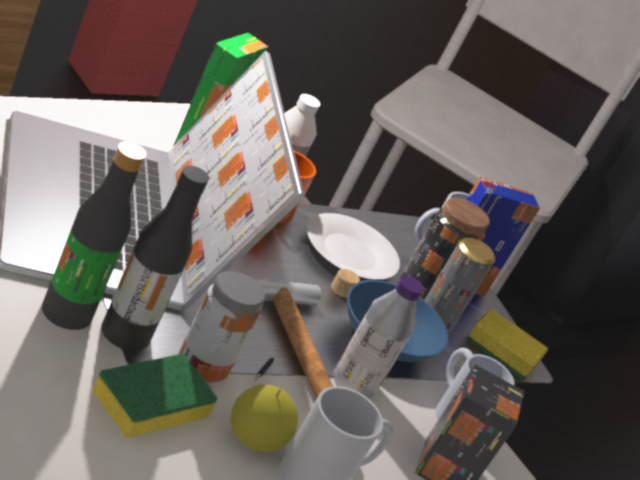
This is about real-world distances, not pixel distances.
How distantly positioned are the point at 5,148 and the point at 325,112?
6.566ft

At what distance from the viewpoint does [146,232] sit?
52.37 inches

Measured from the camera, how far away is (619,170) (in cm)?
297.4

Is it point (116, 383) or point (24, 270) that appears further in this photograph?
point (24, 270)

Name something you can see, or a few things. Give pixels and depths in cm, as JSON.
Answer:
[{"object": "jar", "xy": [223, 325], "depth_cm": 135.6}, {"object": "mug", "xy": [332, 445], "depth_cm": 127.9}]

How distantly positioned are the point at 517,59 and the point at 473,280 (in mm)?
3066

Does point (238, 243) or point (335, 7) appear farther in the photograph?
point (335, 7)

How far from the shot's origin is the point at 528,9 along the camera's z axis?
2.79 metres

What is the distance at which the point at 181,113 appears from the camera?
6.174 ft

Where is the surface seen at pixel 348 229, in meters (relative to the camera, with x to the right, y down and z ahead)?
(0.041, -0.015, 1.792)

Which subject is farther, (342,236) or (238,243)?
(342,236)

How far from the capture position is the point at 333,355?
154.9cm

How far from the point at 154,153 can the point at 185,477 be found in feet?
1.93

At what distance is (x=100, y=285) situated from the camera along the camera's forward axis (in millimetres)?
1362

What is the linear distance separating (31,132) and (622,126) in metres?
1.73

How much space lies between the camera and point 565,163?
2.78m

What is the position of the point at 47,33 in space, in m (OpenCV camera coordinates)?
(-0.717, -0.543, 3.243)

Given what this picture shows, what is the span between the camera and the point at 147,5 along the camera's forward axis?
2.99 m
